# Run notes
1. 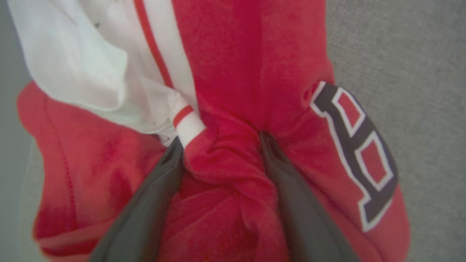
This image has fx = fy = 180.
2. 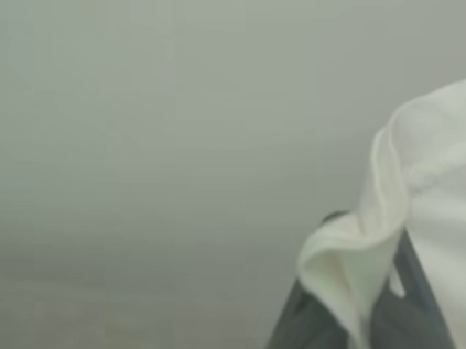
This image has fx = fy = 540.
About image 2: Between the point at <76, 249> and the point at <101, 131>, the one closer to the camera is the point at <101, 131>.
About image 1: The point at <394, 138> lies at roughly 9.3 cm from the camera.
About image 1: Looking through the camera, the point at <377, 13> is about 9.0 cm away.
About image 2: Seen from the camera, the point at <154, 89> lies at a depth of 33.0 cm.
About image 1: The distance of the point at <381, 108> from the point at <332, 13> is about 5.7 cm.
